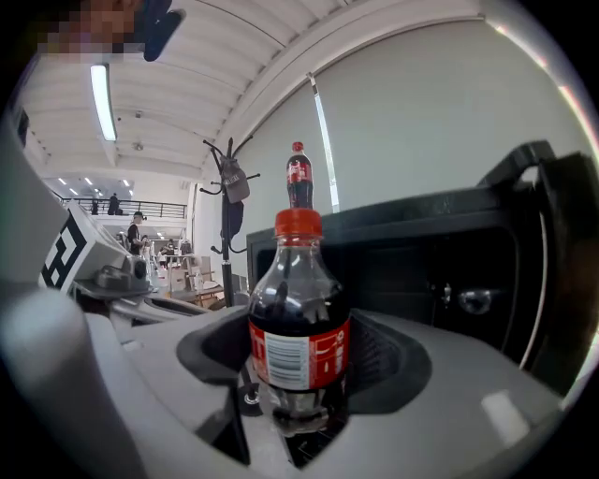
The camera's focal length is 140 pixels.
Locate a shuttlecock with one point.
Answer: I don't see the shuttlecock anywhere in the frame.
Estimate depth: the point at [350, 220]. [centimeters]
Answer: about 13.7 centimeters
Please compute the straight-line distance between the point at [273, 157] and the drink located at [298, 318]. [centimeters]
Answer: about 141.3 centimeters
